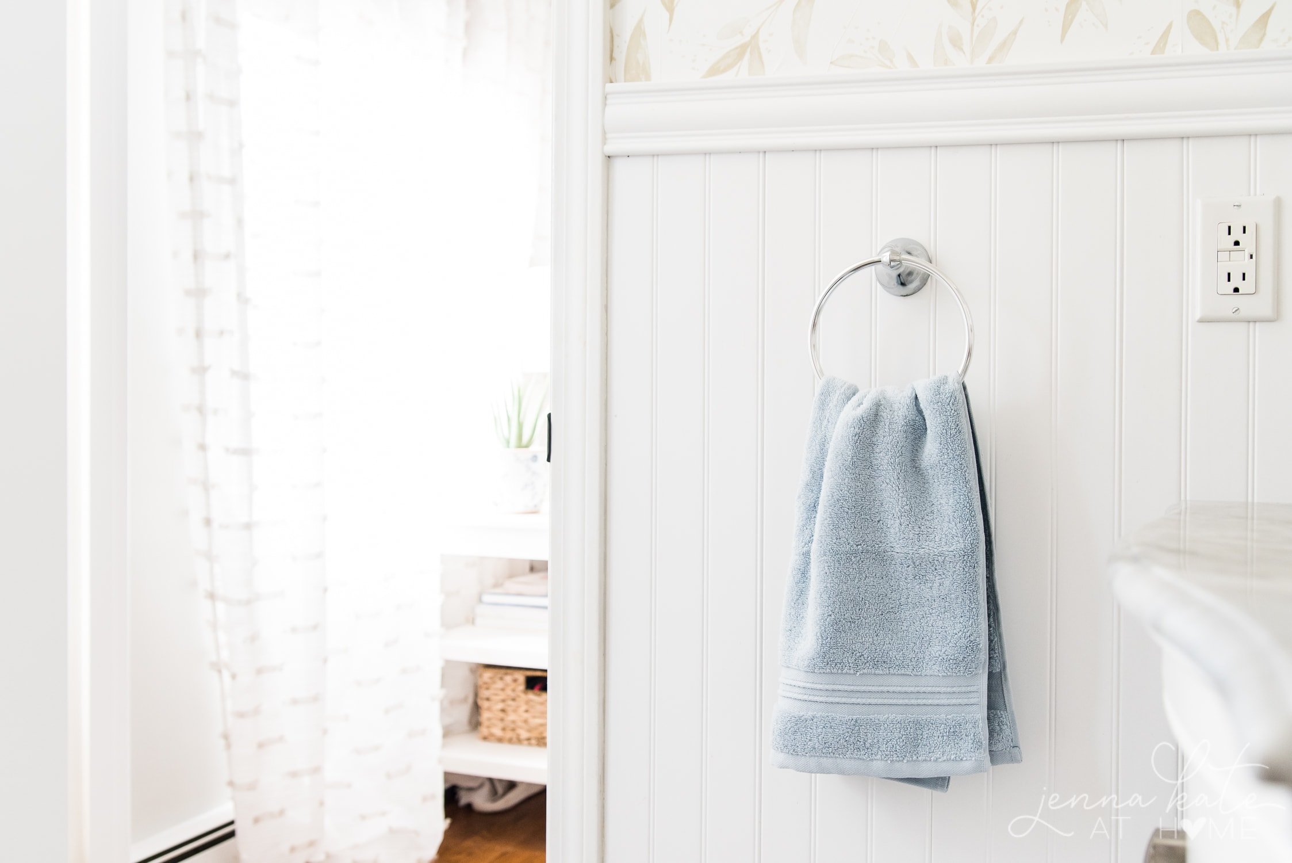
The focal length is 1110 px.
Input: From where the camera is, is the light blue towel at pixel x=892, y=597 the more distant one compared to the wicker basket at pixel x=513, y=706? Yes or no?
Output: No
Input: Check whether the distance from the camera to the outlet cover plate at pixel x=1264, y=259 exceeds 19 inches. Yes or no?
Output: Yes
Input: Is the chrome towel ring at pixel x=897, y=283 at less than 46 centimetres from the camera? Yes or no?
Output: No
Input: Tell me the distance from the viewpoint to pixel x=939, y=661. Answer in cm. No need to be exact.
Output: Approx. 98 centimetres
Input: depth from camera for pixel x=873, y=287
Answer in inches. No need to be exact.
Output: Approx. 43 inches
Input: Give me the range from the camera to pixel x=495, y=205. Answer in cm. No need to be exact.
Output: Approx. 233 centimetres
